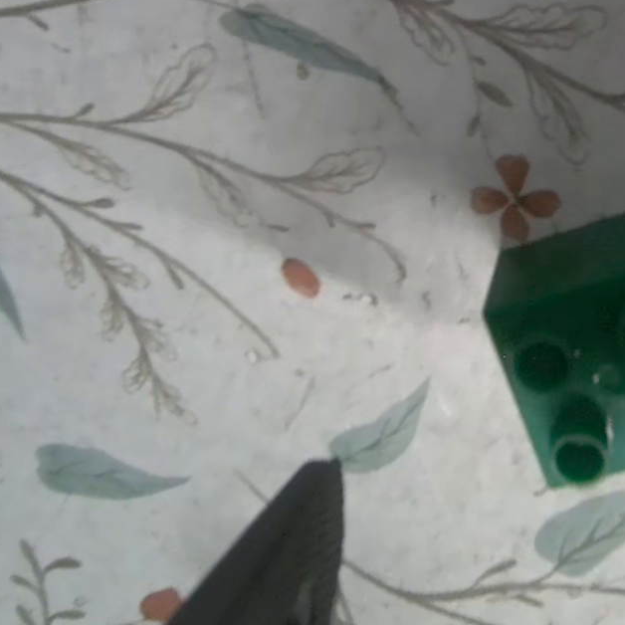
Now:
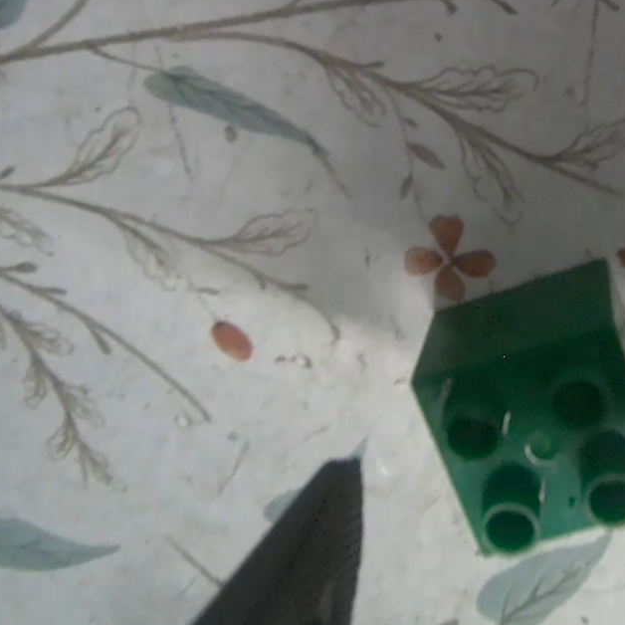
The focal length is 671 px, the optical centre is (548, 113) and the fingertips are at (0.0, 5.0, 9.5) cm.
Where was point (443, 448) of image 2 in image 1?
[512, 380]
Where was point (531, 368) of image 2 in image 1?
[598, 305]
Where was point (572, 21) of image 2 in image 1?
out of view
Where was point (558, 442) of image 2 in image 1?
out of view
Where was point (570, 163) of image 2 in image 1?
out of view
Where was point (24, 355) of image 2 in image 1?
[101, 289]
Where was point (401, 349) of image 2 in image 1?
[465, 289]
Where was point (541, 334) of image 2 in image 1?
[607, 273]
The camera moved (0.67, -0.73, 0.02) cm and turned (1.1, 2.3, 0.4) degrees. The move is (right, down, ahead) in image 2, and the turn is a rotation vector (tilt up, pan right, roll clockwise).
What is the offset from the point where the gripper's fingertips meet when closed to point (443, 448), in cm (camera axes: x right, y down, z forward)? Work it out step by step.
Match in image 1: (512, 380)
Lens distortion: small
With the camera's turn undone = (512, 380) rotated by (-1.1, -2.3, -0.4) degrees = (486, 396)
Shift in y = 396 - 448 = -52 px
Pixels from centre = 396 - 113 = 283 px
Depth = (focal length * move down - pixels from centre * move ahead) / shift = (671 * (-0.73) - 283 * 0.02) / (-52) = (-489.83 - 5.66) / (-52) = -495.49 / (-52) = 9.5 cm
Right of the camera: about -1.5 cm
Down from the camera: about 4.5 cm
From the fingertips = (right, down, depth) - fingertips = (-1.5, 4.5, 9.5) - (0.0, 5.0, 9.5) = (-1.5, -0.5, 0.0) cm
Would the fingertips close on that exact spot? yes
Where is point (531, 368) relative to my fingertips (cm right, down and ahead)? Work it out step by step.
Match in image 1: (598, 305)
Lens distortion: small
With the camera's turn undone = (598, 305) rotated by (-1.1, -2.3, -0.4) degrees = (573, 318)
Shift in y = 318 - 368 = -50 px
Pixels from centre = 318 - 113 = 205 px
Depth = (focal length * move down - pixels from centre * move ahead) / shift = (671 * (-0.73) - 205 * 0.02) / (-50) = (-489.83 - 4.1) / (-50) = -493.93 / (-50) = 9.9 cm
Right of the camera: about -0.3 cm
Down from the camera: about 3.5 cm
From the fingertips = (right, down, depth) - fingertips = (-0.3, 3.5, 9.9) - (0.0, 5.0, 9.5) = (-0.3, -1.5, 0.4) cm
Would the fingertips close on that exact spot? maybe
